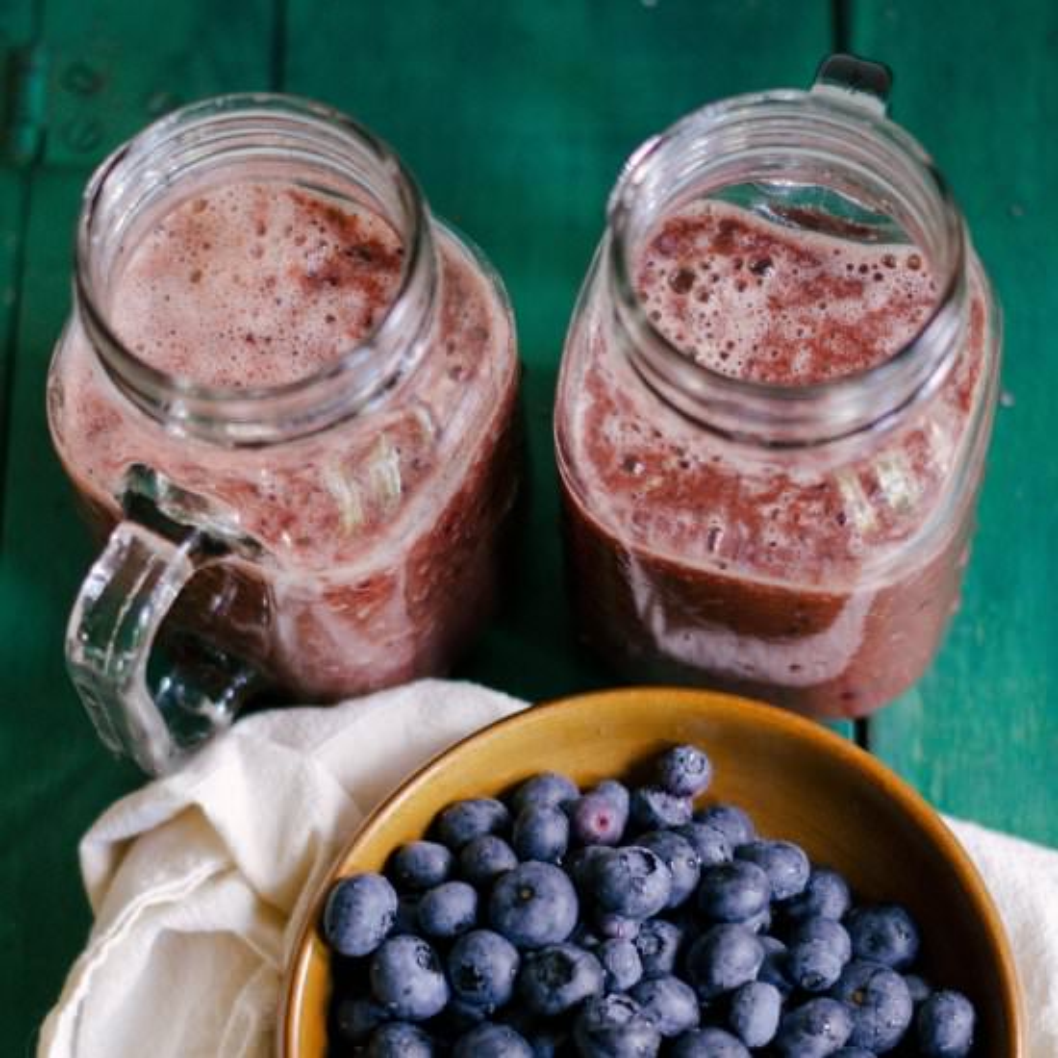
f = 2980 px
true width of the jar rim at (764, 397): 7 cm
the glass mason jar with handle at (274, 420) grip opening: 9 cm
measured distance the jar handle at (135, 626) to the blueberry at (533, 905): 9 cm
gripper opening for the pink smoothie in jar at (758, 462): 9 cm
